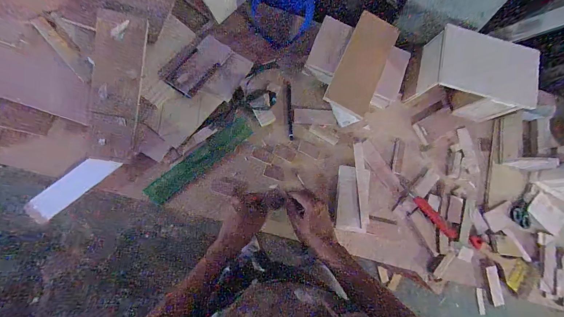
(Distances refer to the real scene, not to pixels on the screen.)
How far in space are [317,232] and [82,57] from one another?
1.757 feet

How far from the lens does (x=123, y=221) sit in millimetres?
417

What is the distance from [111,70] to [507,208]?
34.97 inches

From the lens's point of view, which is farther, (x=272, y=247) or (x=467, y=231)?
(x=467, y=231)

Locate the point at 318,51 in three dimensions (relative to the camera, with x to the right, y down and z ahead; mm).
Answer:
(82, -242, 578)

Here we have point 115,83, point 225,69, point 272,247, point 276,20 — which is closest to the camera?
point 272,247

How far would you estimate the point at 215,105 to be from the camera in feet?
1.780

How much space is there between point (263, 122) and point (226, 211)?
205mm

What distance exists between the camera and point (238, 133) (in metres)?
0.556

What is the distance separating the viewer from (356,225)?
54.4 centimetres

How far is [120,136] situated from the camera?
0.485 meters

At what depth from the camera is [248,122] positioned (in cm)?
55.7

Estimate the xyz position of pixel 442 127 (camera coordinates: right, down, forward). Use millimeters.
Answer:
(383, -73, 611)

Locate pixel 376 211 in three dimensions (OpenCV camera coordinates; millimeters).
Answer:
(207, 115, 561)

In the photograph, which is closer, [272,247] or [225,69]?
[272,247]

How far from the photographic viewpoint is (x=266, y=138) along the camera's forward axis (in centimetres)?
56.1

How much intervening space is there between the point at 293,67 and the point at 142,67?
0.997ft

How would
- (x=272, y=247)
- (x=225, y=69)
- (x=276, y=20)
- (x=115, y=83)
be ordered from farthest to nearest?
(x=276, y=20) → (x=225, y=69) → (x=115, y=83) → (x=272, y=247)

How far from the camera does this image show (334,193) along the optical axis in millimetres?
558

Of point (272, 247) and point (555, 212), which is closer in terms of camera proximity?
point (272, 247)

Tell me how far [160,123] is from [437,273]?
2.184 feet

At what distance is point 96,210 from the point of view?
422 millimetres

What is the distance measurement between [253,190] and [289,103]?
21.0 cm
